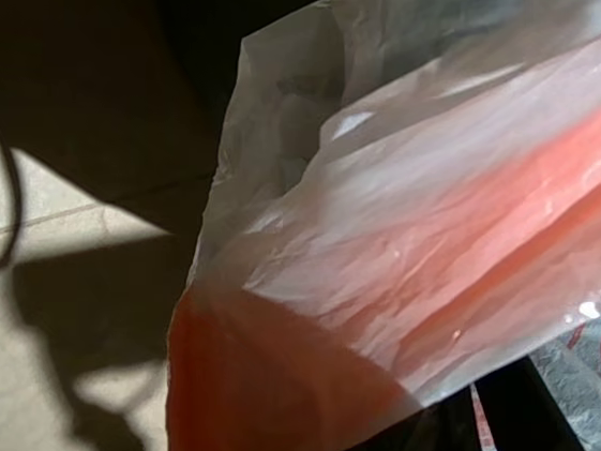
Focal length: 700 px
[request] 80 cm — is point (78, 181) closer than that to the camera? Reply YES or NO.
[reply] YES
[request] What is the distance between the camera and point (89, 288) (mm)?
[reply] 377 mm
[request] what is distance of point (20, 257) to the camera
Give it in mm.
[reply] 357 mm
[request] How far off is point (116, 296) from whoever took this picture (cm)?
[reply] 38.5 cm
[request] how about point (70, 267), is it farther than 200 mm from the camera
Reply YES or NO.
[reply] YES
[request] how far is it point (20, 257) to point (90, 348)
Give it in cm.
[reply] 6.9 cm
